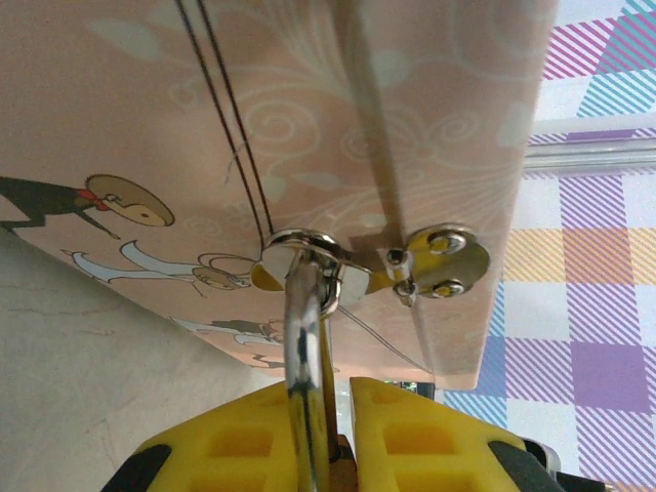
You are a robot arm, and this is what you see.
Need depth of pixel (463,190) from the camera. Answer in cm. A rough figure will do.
6 centimeters.
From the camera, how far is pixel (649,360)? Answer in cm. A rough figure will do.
55 centimeters.
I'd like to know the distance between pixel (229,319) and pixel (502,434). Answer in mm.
72 millimeters.
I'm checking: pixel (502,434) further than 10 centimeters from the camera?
No.
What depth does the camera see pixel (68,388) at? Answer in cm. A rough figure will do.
10 centimeters.
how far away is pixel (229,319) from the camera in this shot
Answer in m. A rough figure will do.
0.11 meters.
